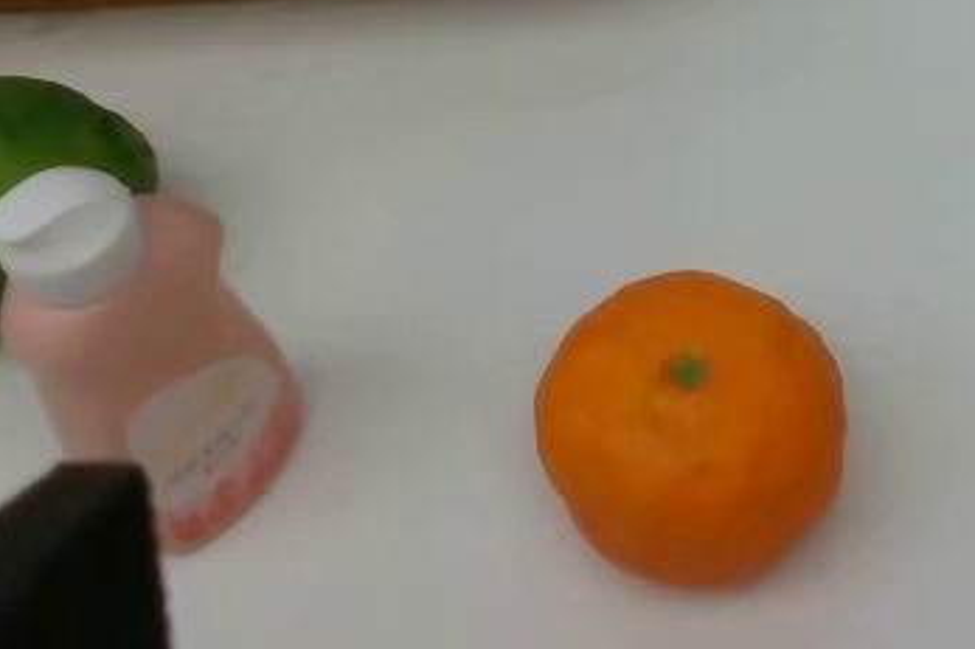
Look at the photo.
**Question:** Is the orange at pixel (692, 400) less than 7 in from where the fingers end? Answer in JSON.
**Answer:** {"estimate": false}

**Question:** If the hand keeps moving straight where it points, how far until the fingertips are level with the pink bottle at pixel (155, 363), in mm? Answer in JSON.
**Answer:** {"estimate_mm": 229}

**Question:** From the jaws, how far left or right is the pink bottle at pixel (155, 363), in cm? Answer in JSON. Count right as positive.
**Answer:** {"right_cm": -11.9}

